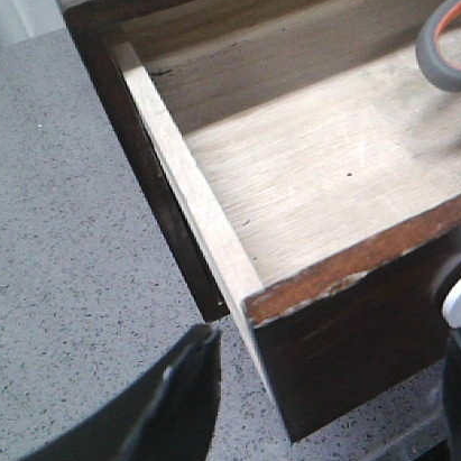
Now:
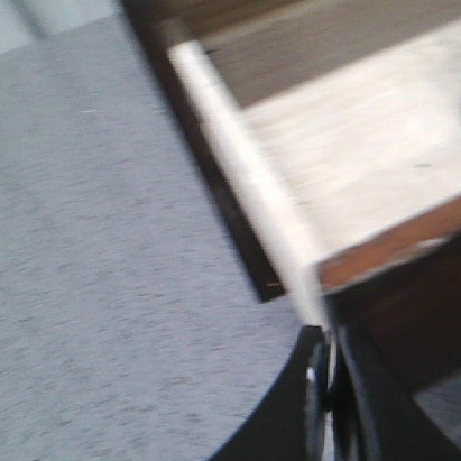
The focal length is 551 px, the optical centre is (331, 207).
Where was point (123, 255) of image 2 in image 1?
[68, 274]
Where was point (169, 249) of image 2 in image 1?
[117, 269]
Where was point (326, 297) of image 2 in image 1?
[257, 330]
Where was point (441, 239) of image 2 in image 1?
[369, 272]
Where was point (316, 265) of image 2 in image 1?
[249, 293]
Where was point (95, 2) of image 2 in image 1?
[50, 16]
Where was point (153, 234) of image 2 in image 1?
[100, 254]
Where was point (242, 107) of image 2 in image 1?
[191, 131]
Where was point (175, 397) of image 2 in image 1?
hidden
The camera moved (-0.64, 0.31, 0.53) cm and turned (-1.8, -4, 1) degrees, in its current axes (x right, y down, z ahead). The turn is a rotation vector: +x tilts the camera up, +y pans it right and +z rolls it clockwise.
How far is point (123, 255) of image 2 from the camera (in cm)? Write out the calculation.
Same point in image 1: (68, 274)
Lens distortion: small
With the camera's turn undone = (68, 274) rotated by (1.8, 4, -1) degrees = (116, 259)
Disparity in x = 116 - 123 = -7 px, too small to triangulate
Depth ~ 39.8 cm
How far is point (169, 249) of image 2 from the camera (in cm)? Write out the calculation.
Same point in image 1: (117, 269)
Lens distortion: small
With the camera's turn undone = (117, 269) rotated by (1.8, 4, -1) degrees = (162, 254)
Disparity in x = 162 - 169 = -7 px, too small to triangulate
Depth ~ 39.5 cm
